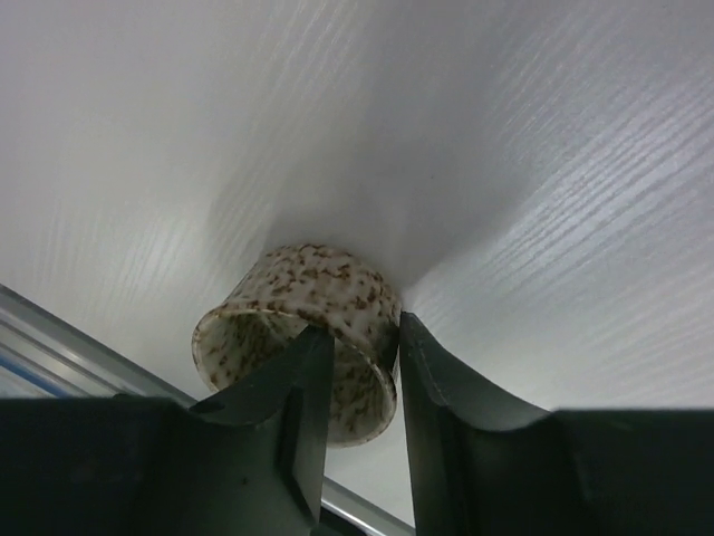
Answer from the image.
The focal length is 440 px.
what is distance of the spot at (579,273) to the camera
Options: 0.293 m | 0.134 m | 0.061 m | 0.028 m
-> 0.134 m
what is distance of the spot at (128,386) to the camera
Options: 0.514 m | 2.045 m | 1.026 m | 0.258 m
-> 0.258 m
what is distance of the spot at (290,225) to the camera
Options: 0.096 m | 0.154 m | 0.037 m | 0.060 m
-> 0.154 m
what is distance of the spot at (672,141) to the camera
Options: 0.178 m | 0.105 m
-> 0.105 m
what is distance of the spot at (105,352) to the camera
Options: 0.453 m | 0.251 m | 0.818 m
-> 0.251 m
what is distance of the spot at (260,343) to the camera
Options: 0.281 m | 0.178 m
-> 0.178 m
